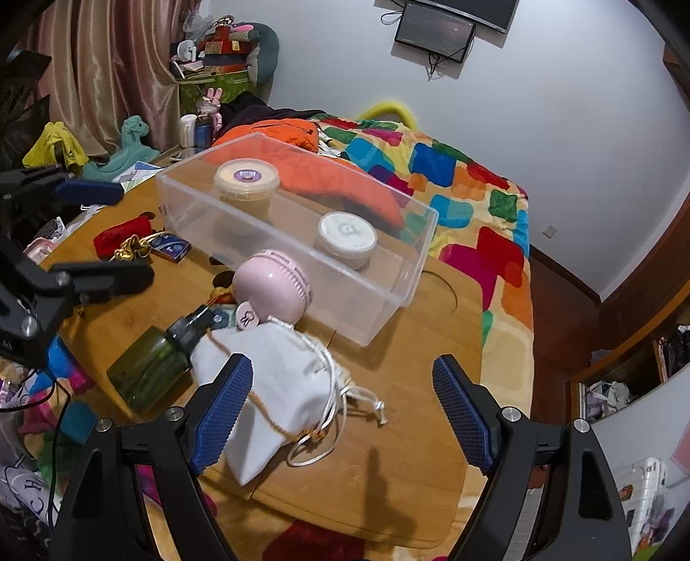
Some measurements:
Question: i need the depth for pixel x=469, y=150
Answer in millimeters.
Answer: Roughly 1438 mm

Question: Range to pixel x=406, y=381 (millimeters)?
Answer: Roughly 227 mm

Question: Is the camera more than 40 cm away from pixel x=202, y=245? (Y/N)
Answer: N

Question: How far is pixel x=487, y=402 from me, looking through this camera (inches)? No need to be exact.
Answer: Roughly 3 in

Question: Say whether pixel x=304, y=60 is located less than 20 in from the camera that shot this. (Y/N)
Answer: N

